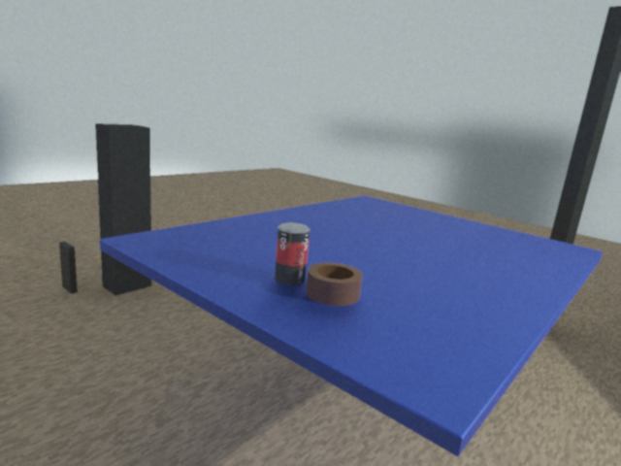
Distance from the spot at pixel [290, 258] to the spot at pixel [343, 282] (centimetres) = 12.7
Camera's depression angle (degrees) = 16
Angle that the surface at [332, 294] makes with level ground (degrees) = 90
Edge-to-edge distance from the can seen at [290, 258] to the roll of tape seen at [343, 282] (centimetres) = 1.5
